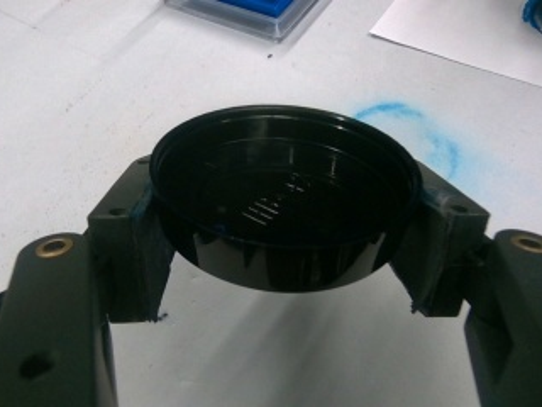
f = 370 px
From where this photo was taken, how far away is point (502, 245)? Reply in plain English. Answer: 0.073 metres or so.
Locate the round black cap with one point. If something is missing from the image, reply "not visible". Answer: (282, 199)
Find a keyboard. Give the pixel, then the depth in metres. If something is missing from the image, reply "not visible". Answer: not visible
